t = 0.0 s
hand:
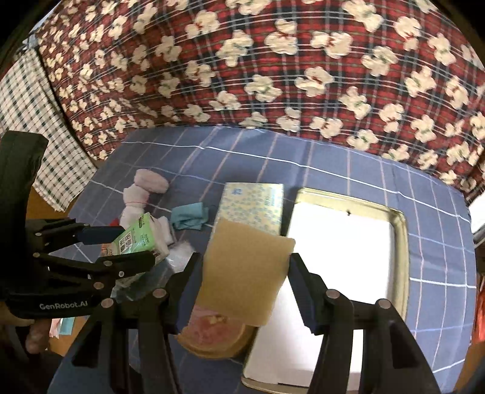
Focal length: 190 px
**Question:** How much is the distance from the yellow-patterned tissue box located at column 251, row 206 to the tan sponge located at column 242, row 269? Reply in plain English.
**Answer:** The yellow-patterned tissue box located at column 251, row 206 and the tan sponge located at column 242, row 269 sit about 15.3cm from each other.

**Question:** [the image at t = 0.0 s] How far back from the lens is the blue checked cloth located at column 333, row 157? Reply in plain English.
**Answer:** The depth of the blue checked cloth located at column 333, row 157 is 37.1cm.

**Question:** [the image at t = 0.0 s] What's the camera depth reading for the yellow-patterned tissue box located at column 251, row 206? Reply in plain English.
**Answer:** The yellow-patterned tissue box located at column 251, row 206 is at a depth of 26.0cm.

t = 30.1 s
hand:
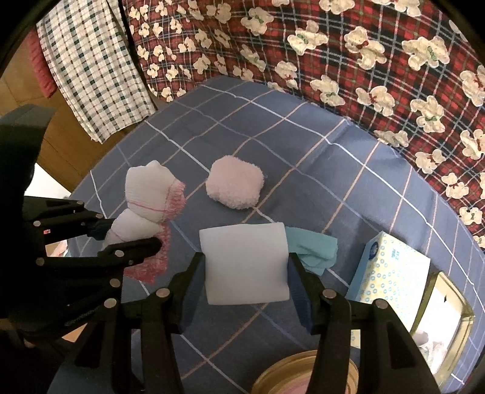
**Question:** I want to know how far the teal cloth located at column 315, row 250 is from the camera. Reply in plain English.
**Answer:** The teal cloth located at column 315, row 250 has a depth from the camera of 19.9cm.

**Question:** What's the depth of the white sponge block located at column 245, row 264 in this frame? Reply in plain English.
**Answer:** Looking through the camera, the white sponge block located at column 245, row 264 is about 11.2cm away.

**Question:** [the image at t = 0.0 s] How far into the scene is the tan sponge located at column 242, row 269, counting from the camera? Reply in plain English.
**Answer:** The camera is separated from the tan sponge located at column 242, row 269 by 11.3cm.

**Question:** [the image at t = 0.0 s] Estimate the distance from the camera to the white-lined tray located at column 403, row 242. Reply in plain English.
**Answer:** The camera is separated from the white-lined tray located at column 403, row 242 by 20.9cm.

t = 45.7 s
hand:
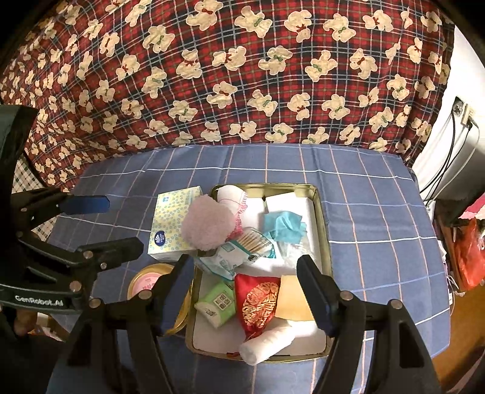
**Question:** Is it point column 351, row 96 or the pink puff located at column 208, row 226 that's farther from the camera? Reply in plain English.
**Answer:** Of point column 351, row 96 and the pink puff located at column 208, row 226, the one sitting further away is point column 351, row 96.

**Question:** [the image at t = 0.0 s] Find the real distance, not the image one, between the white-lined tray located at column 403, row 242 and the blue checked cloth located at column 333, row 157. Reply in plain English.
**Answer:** Taking depth into account, the white-lined tray located at column 403, row 242 and the blue checked cloth located at column 333, row 157 are 23.7cm apart.

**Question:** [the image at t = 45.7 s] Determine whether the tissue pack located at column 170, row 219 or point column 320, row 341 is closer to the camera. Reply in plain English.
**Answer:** Between point column 320, row 341 and the tissue pack located at column 170, row 219, the nearer to the camera turns out to be point column 320, row 341.

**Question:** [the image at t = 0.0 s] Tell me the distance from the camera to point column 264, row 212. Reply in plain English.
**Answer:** Point column 264, row 212 has a depth from the camera of 25.2cm.

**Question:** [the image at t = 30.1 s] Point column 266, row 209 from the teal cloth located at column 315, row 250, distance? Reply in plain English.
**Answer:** Taking depth into account, point column 266, row 209 and the teal cloth located at column 315, row 250 are 8.4cm apart.

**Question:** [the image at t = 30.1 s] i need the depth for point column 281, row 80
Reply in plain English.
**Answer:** The z-distance from the camera to point column 281, row 80 is 34.3cm.

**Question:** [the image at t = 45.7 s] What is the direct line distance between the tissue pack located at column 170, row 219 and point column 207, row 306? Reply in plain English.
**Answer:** Measured in 3D, the distance from the tissue pack located at column 170, row 219 to point column 207, row 306 is 15.6cm.

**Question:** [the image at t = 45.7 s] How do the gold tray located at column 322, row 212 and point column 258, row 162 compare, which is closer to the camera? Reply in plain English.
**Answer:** From the camera's viewpoint, the closer of the gold tray located at column 322, row 212 and point column 258, row 162 is the gold tray located at column 322, row 212.

